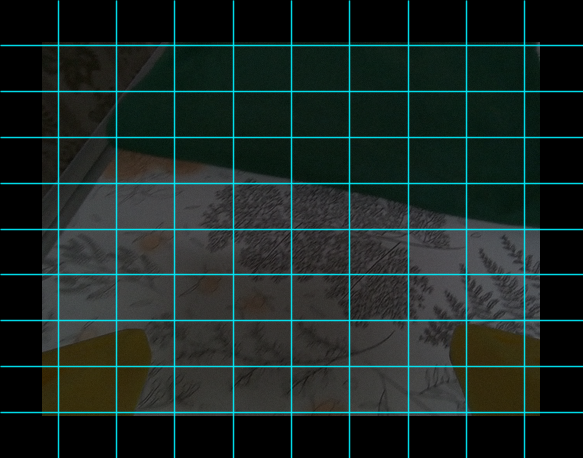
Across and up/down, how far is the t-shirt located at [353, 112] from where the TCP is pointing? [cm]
4.0cm to the right and 5.3cm up.
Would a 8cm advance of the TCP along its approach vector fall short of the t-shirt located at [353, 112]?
Yes.
